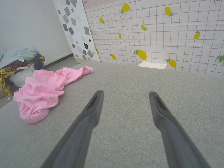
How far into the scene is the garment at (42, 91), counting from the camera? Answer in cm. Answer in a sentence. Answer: The depth is 32.8 cm.
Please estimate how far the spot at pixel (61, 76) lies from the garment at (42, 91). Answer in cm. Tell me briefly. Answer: Roughly 11.5 cm in a straight line.
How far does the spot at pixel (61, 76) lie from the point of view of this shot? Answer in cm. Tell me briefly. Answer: Maybe 43.4 cm.
